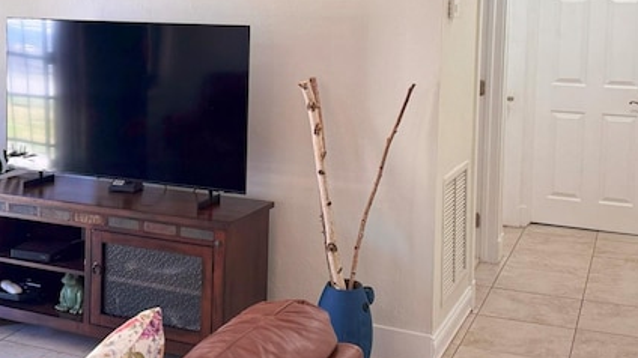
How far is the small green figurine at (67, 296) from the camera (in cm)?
366.8
